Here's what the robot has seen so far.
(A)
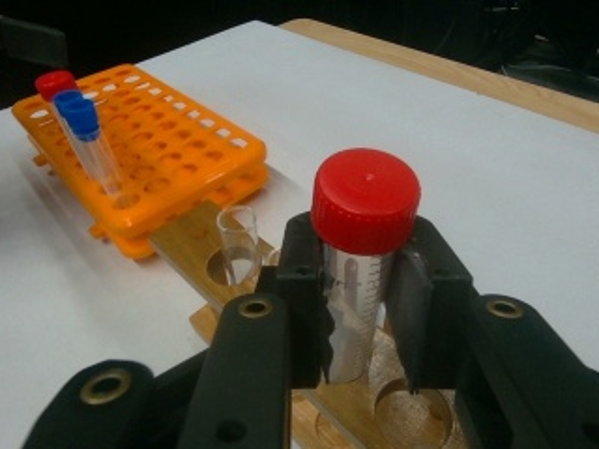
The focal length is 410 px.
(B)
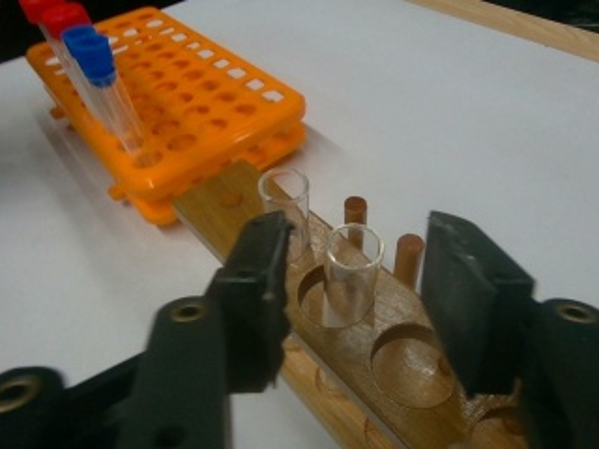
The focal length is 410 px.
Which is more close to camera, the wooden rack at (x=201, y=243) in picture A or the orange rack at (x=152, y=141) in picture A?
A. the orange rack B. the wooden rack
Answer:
B
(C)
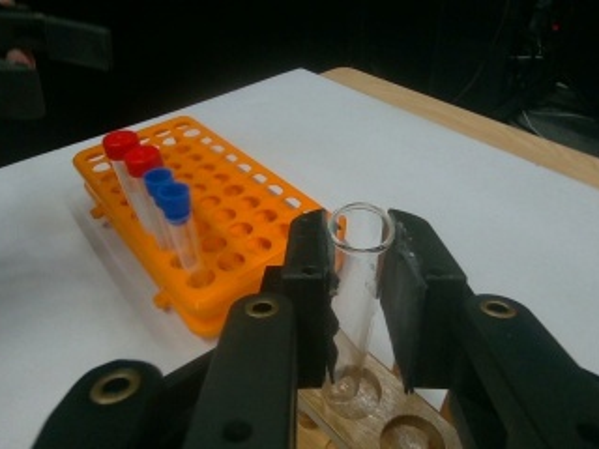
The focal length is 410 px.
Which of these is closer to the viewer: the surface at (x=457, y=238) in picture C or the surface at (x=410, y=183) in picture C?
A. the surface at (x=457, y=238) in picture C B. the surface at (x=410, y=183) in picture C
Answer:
A
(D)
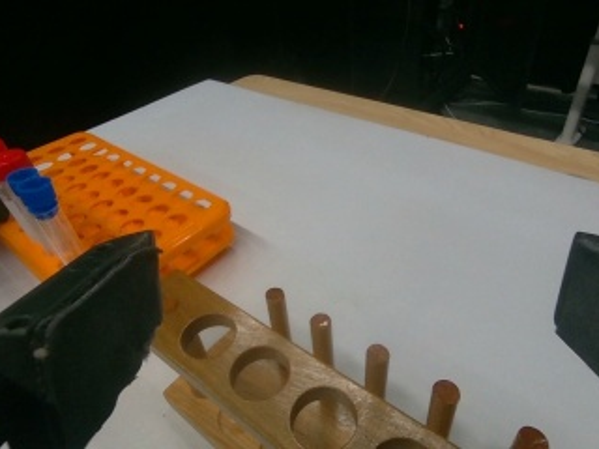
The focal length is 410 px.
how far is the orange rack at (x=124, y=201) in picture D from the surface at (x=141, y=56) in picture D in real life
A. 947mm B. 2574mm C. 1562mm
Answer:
A
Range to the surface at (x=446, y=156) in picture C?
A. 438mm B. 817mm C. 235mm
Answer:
A
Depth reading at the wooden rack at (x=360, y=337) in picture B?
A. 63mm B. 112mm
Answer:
B
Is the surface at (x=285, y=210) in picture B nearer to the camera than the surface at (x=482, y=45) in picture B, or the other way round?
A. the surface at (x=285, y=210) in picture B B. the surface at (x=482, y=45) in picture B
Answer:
A
